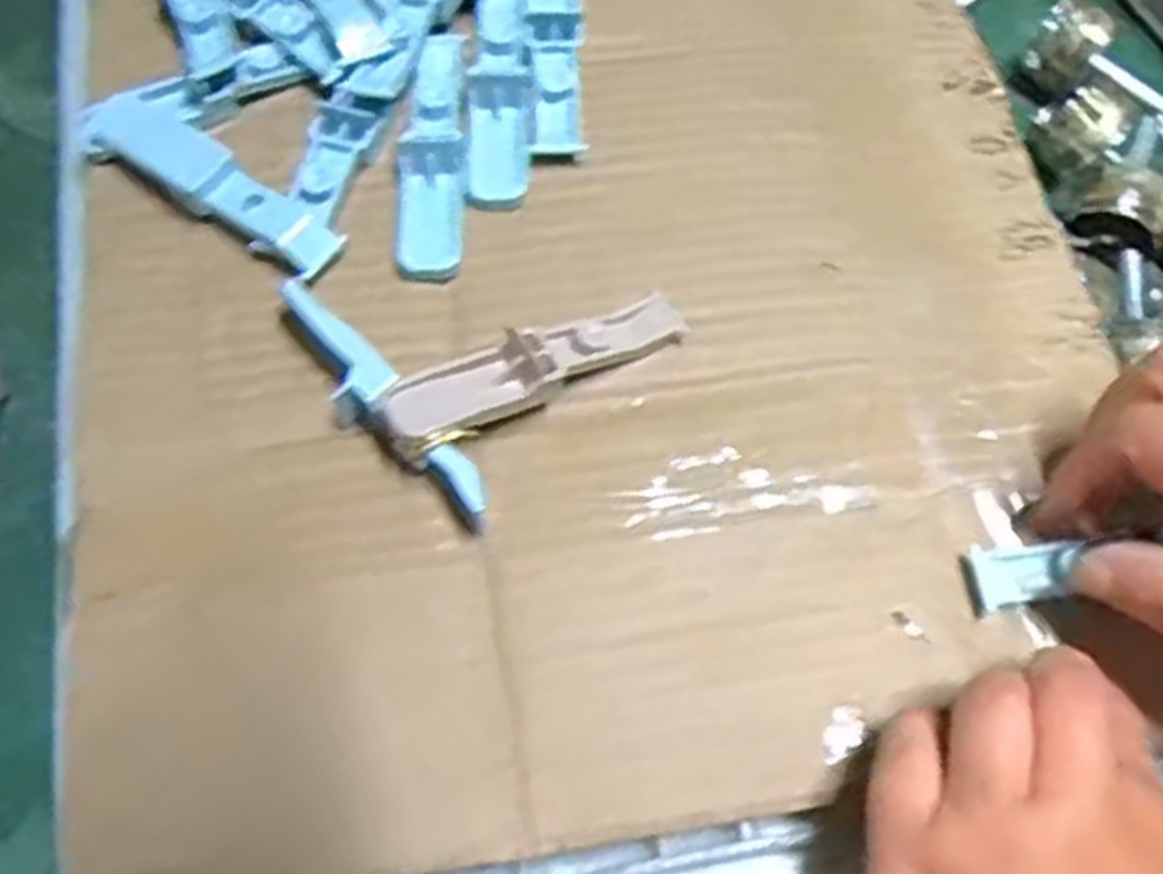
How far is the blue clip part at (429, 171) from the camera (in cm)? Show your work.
Endpoints: (429, 36), (429, 280)
Real size ≈ 8.4 cm
Size in pixels = 280 − 36 = 244 px
Focal length ≈ 1120 px
Depth = focal length × real size ÷ size in pixels = 1120 × 8.4 ÷ 244 = 38.6 cm
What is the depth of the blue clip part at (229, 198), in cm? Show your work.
Endpoints: (94, 104), (335, 257)
Real size ≈ 9.5 cm
Size in pixels = √((335 − 94)² + (257 − 104)²) = 285 px
Depth = focal length × real size ÷ size in pixels = 1120 × 9.5 ÷ 285 = 37.3 cm
